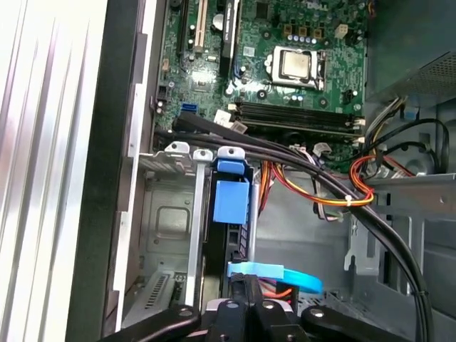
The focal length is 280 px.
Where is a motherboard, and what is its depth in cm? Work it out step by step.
Position in the image: (278, 64)
Edges: (159, 72), (364, 82)
Size in pixels = √((364 − 159)² + (82 − 72)²) = 205 px
Actual size ≈ 24.8 cm
Distance = focal length × actual size ÷ size in pixels = 280 × 24.8 ÷ 205 = 33.9 cm
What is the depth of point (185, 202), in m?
0.328
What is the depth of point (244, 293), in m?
0.139
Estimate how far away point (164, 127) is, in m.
0.318
